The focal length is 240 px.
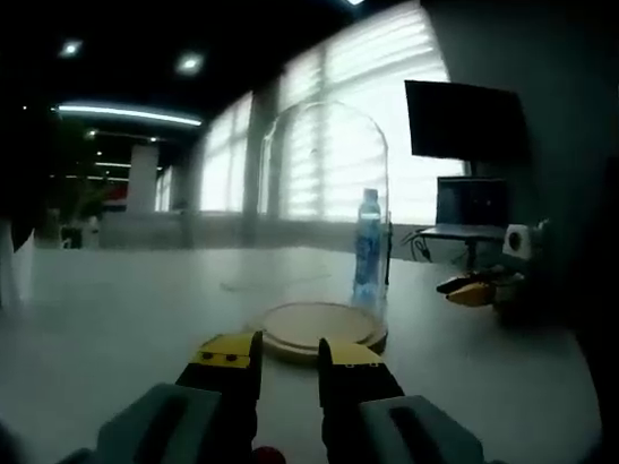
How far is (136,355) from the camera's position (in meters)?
0.173

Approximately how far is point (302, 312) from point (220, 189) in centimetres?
343.6

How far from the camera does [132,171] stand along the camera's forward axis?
12.730 feet

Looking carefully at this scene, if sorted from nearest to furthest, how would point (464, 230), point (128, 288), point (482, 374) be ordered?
point (482, 374) < point (128, 288) < point (464, 230)

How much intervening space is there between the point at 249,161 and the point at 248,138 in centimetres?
34.3

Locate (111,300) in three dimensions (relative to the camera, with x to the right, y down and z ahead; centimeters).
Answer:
(-33.5, 11.7, 29.1)

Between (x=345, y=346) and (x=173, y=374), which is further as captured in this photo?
(x=173, y=374)

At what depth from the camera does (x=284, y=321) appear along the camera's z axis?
0.942 feet

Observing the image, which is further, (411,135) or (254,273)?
(411,135)

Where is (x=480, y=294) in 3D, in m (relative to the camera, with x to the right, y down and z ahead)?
(0.216, 0.078, 0.238)

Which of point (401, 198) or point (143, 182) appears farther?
point (143, 182)

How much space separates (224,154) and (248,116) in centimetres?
76.3

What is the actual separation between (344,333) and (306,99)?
2398mm

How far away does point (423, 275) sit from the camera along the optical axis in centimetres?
67.2

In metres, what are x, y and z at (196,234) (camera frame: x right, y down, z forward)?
(-0.548, 0.014, 1.074)

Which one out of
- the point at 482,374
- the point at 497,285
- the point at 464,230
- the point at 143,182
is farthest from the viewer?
the point at 143,182

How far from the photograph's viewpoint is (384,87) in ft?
5.040

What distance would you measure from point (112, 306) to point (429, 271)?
85.8 centimetres

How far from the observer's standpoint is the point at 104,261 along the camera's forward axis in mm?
555

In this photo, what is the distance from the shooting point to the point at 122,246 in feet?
2.641

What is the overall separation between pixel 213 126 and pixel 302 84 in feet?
7.859

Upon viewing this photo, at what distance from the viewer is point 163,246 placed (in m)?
0.937

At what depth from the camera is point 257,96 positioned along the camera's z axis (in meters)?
2.825
